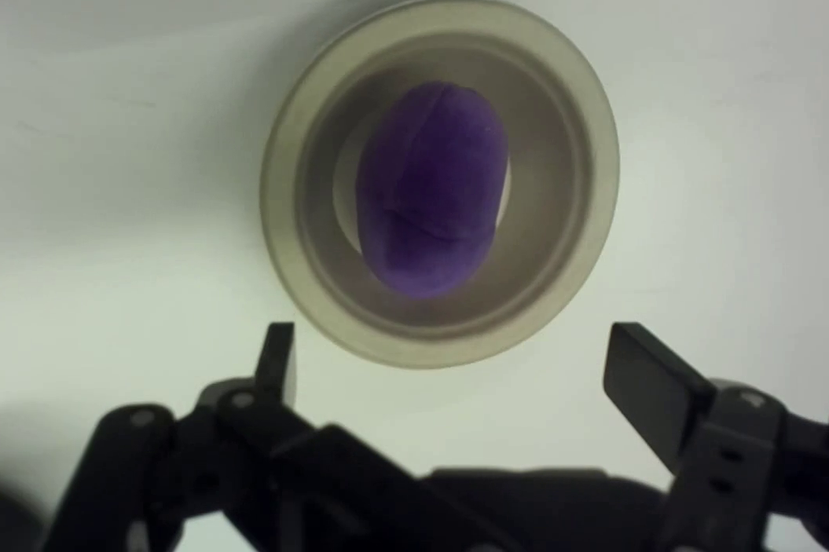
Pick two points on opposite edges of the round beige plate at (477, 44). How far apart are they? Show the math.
Real size ≈ 16.0 cm
Opposite edges: (262, 183), (617, 183)
Apparent size = 617 - 262 = 355 px
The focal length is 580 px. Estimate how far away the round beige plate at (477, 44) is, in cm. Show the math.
Distance from the camera = focal length · real size / apparent size = 580 · 16.0 / 355 = 26.1 cm
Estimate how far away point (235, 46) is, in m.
0.249
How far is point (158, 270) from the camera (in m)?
0.272
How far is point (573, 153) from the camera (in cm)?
26.1
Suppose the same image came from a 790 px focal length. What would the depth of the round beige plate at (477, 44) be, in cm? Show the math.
Distance from the camera = focal length · real size / apparent size = 790 · 16.0 / 355 = 35.6 cm
